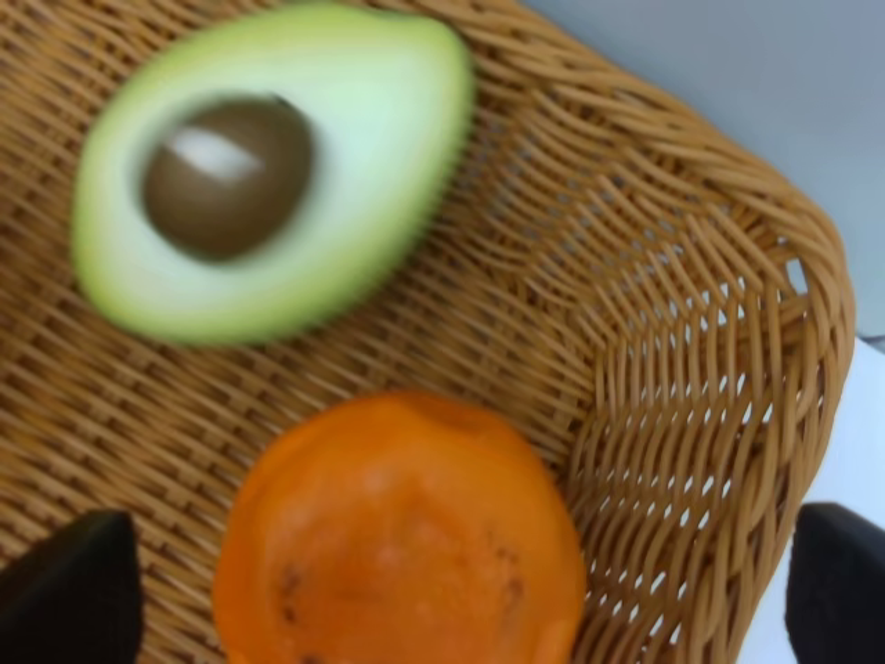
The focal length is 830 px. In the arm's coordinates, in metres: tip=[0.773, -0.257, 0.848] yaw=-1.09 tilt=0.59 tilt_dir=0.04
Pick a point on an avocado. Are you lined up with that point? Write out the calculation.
Avocado: at (266, 169)
Where the gripper would land: (413, 529)
Error right in the picture ≈ -0.027 m
Error up in the picture ≈ 0.068 m
Picture right, in the arm's axes = (cos(yaw), sin(yaw)) = (cos(-1.09), sin(-1.09)) = (0.462, -0.887)
Picture up, in the arm's axes = (-sin(yaw), cos(yaw)) = (0.887, 0.462)
Move = error right × picture right + error up × picture up = -0.027 × (0.462, -0.887) + 0.068 × (0.887, 0.462) = (0.048, 0.055) m
New position = tip + move = (0.773, -0.257) + (0.048, 0.055) = (0.821, -0.202) m
Length of the move = √(0.048² + 0.055²) = 0.073 m
Lined up (within 0.02 m)? 0.073 ≥ 0.02, so no
